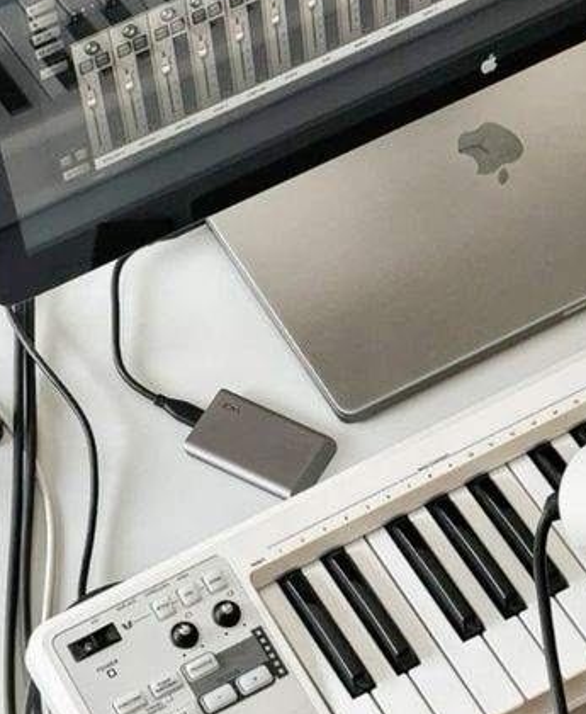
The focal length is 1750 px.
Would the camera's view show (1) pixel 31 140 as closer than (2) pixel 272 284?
Yes

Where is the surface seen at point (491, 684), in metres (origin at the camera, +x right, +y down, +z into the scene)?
(0.10, 0.16, 0.88)

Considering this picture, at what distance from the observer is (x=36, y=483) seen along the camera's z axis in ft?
3.30

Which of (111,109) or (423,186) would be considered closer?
(111,109)

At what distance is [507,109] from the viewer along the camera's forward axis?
3.64ft

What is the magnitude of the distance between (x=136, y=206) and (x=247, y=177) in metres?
0.07

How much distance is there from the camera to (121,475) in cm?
101

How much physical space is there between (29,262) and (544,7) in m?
0.32

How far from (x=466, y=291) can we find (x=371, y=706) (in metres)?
0.28

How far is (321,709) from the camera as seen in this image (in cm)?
87

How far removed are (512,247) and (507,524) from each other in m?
0.20

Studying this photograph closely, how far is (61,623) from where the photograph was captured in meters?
0.88

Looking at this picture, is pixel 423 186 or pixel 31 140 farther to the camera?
pixel 423 186

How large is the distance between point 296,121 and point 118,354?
0.19 metres

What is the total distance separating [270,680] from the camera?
87 cm

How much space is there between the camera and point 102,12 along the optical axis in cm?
87

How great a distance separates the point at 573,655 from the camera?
0.88m

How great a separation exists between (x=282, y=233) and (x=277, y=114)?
0.13 meters

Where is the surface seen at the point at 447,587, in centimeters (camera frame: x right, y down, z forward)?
(8, 12, 91)

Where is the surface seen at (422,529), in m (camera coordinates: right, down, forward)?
(0.07, 0.09, 0.93)

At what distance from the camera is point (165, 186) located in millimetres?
933
